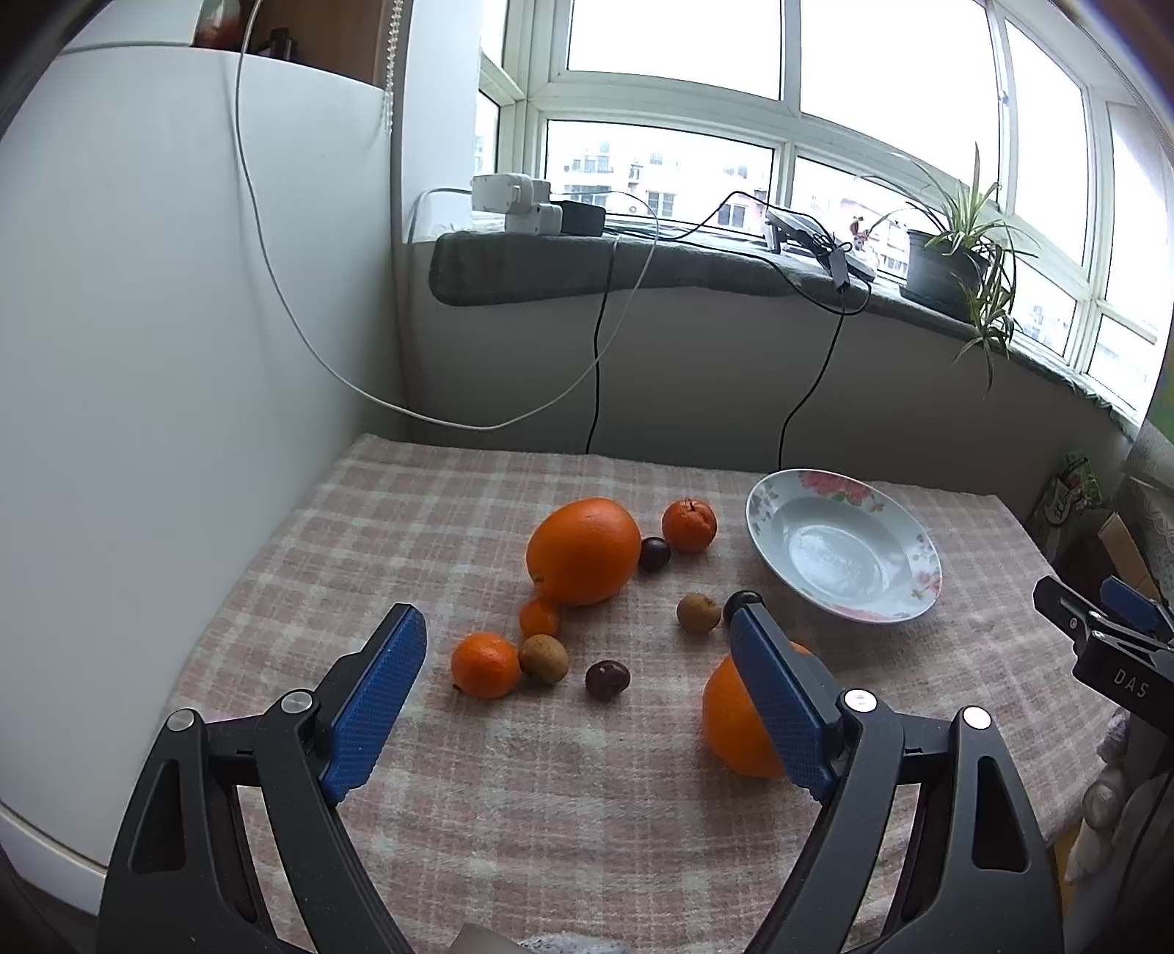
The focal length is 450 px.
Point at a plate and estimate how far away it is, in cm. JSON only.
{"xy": [829, 534], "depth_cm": 34.7}
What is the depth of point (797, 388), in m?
0.510
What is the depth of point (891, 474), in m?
0.565
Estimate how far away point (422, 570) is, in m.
0.304
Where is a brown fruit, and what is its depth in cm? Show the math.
Location: (544, 657)
Edge pixels: (520, 648), (569, 668)
Apparent size = sqrt((569 - 520)^2 + (668 - 648)^2) = 53 px
Real size: about 2.9 cm
Depth = focal length * real size / apparent size = 450 * 2.9 / 53 = 24.6 cm
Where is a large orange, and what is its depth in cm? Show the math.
Location: (585, 551)
Edge pixels: (531, 579), (638, 526)
Apparent size = sqrt((638 - 531)^2 + (579 - 526)^2) = 119 px
Real size: about 7.5 cm
Depth = focal length * real size / apparent size = 450 * 7.5 / 119 = 28.4 cm
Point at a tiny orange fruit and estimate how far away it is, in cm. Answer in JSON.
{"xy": [486, 671], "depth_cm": 21.6}
